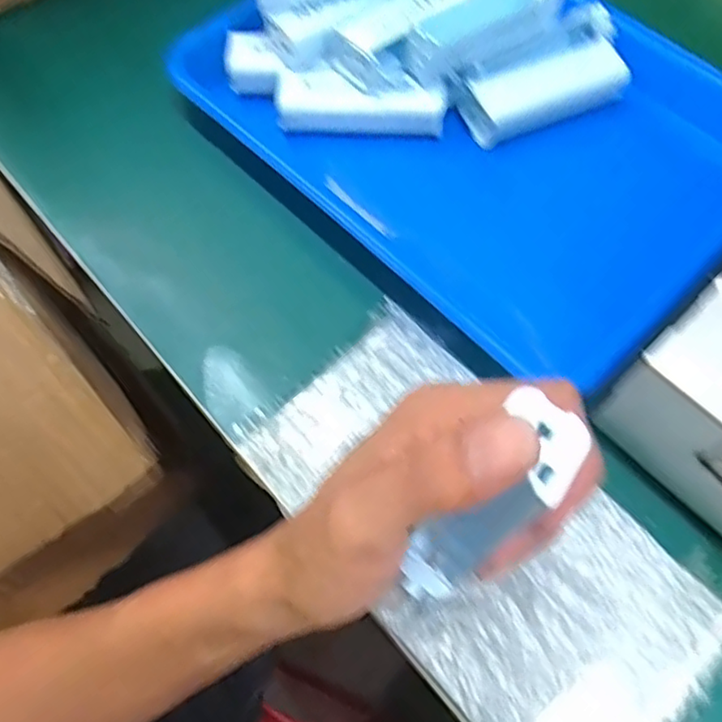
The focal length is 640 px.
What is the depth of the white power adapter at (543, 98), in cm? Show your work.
Edge pixels: (462, 120), (622, 58)
Actual span: about 10.9 cm
Span in pixels = sqrt((622 - 462)^2 + (120 - 58)^2) = 172 px
Distance from the camera = focal length * actual span / span in pixels = 640 * 10.9 / 172 = 40.6 cm
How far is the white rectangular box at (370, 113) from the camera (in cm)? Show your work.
Edge pixels: (274, 99), (447, 105)
Actual span: about 10.9 cm
Span in pixels = sqrt((447 - 274)^2 + (105 - 99)^2) = 173 px
Distance from the camera = focal length * actual span / span in pixels = 640 * 10.9 / 173 = 40.3 cm
